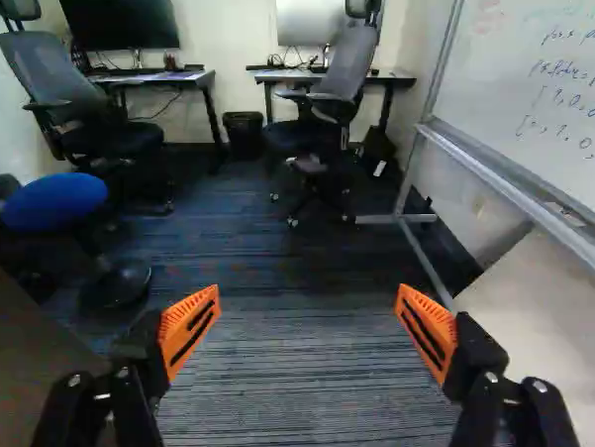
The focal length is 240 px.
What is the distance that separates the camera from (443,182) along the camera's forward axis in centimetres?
151.3

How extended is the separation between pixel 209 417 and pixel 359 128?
262.6 cm

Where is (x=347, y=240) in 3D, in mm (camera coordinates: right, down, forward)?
(316, 107, 1500)

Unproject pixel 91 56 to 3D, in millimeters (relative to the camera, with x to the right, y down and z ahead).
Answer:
(-1850, -1494, 2185)

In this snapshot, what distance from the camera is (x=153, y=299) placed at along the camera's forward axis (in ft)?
3.802

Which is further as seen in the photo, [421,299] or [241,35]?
[241,35]

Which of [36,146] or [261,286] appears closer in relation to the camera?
[261,286]

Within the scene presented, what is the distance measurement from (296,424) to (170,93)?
2806 mm

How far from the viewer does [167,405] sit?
2.655 feet

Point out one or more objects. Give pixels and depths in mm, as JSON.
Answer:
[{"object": "wastebasket", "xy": [244, 136], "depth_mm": 2362}]

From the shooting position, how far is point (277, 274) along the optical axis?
4.238ft

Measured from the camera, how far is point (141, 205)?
1.822m

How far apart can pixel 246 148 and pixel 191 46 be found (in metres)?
0.927

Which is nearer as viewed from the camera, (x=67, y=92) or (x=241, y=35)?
(x=67, y=92)

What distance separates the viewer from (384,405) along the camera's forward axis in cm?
79.8

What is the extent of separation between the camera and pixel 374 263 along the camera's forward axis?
1346mm

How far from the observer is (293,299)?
1157mm

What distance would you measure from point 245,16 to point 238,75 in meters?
0.434
